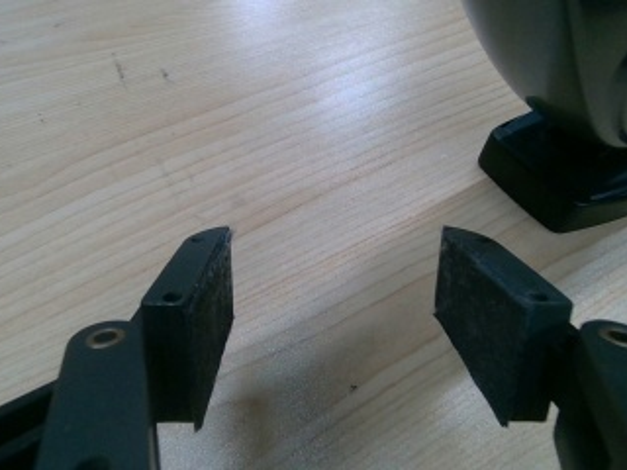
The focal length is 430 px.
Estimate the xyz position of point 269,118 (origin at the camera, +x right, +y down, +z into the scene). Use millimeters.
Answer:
(-21, -54, 195)

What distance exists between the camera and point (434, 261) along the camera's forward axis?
5.79 inches

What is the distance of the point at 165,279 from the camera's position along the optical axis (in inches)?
2.99

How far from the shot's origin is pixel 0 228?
0.517 feet

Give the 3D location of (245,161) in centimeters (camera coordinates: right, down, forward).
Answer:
(-2.9, -3.1, 17.8)

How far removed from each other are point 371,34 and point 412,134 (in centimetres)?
8.7

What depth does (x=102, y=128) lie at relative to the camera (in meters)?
0.193

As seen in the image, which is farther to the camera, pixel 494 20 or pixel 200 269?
pixel 494 20

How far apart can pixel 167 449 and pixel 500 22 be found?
135mm

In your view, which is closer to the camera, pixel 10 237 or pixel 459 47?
pixel 10 237

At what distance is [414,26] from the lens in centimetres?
24.5

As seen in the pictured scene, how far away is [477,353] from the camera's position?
3.44 inches

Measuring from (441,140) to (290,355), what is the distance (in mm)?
114

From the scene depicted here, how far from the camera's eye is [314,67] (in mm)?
221

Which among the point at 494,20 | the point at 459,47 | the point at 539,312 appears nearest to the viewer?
the point at 539,312

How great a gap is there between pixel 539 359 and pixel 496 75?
18.0 centimetres

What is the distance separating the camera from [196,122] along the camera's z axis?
19.5 cm

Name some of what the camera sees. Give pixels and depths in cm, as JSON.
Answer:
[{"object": "stapler", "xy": [600, 108], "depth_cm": 10.4}]
